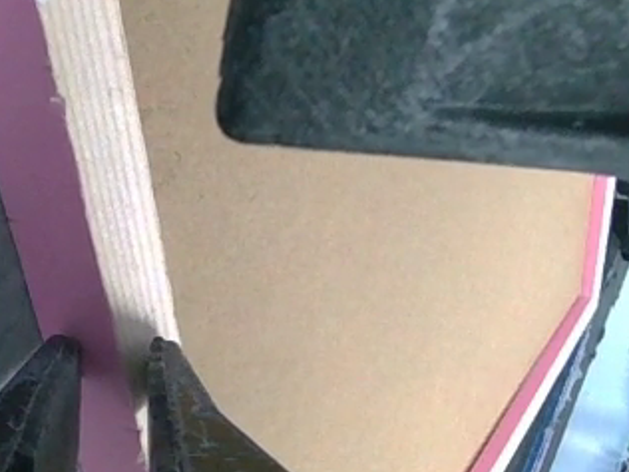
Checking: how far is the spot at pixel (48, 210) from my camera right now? 12.8 cm
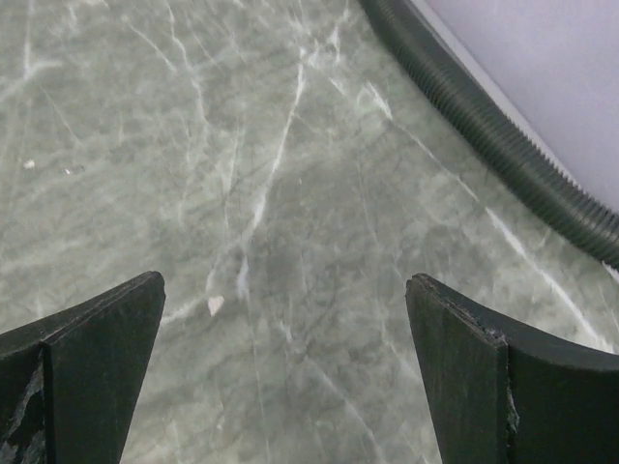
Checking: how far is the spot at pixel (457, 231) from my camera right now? 22.9 cm
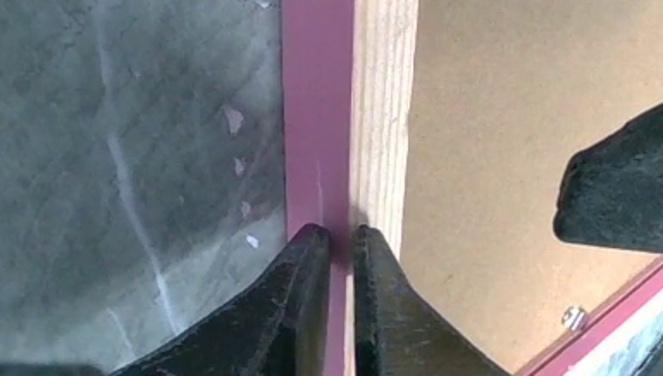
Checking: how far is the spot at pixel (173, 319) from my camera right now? 15.4 cm
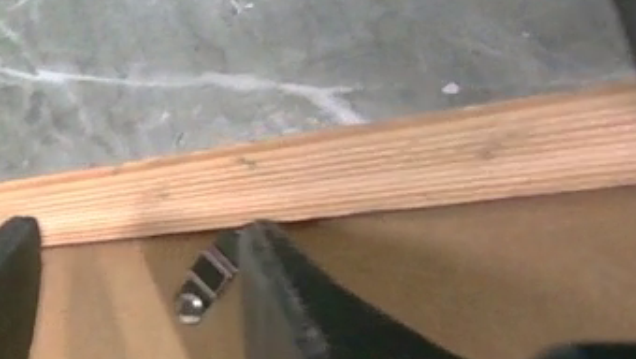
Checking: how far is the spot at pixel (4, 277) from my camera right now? 11.0 cm
